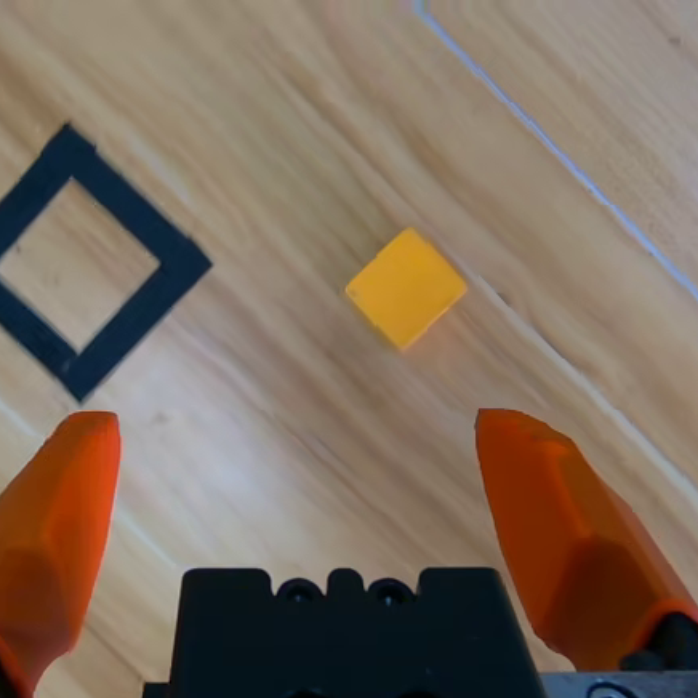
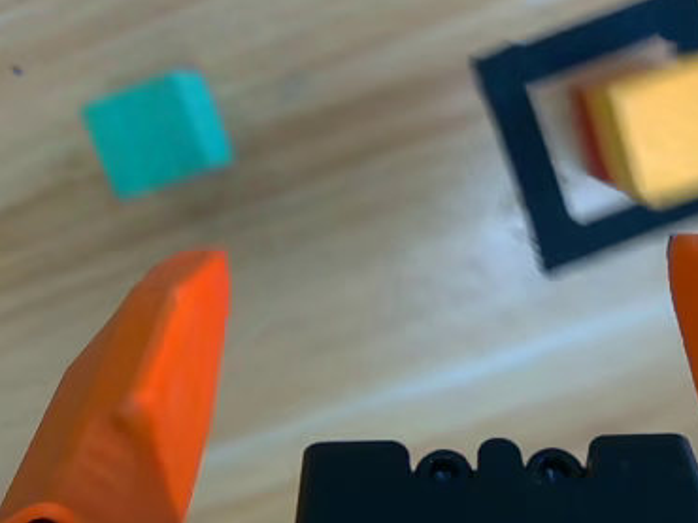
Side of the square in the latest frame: right.
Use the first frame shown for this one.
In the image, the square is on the left.
